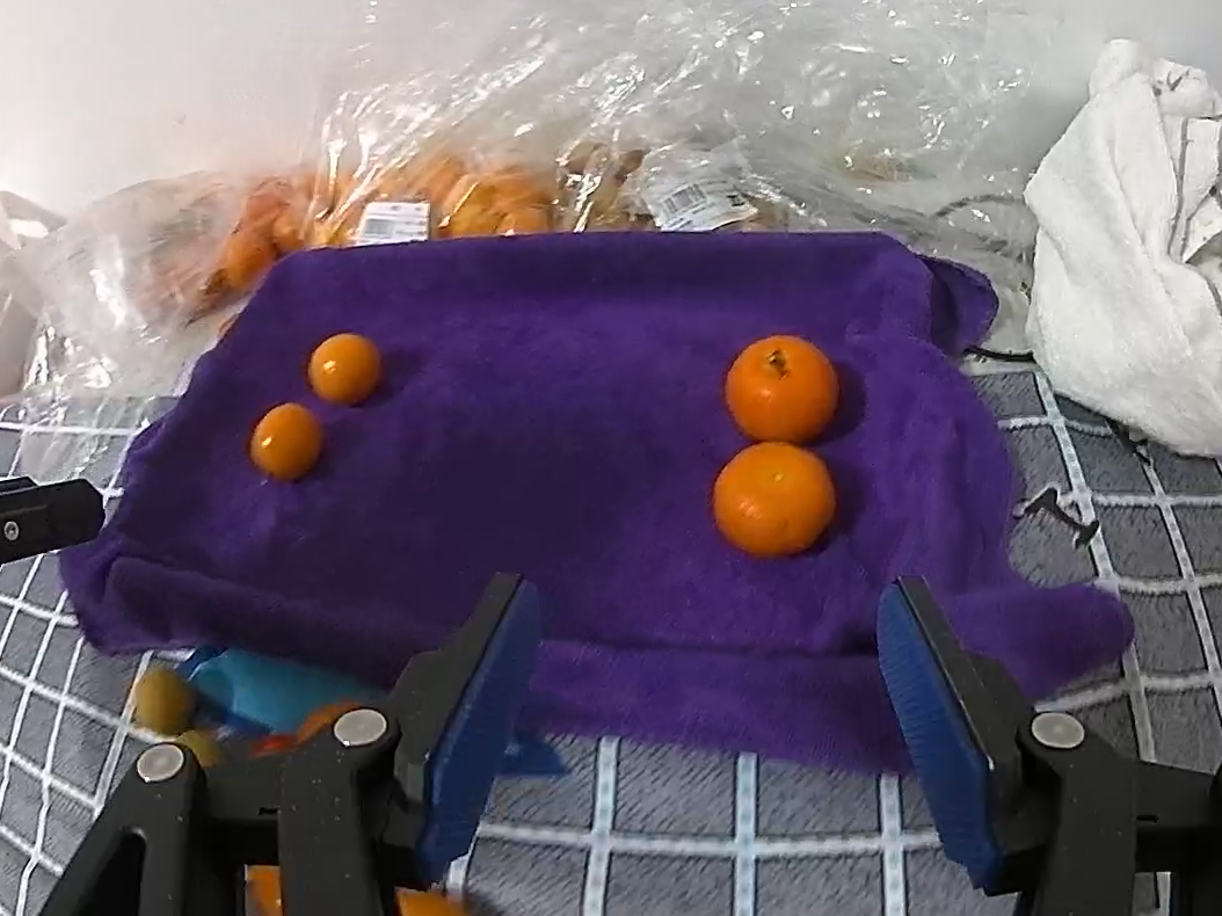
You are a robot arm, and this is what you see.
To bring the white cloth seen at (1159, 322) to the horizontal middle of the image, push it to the left.
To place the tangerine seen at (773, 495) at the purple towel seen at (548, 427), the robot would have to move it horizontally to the left in the image.
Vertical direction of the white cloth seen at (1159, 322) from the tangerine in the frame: up
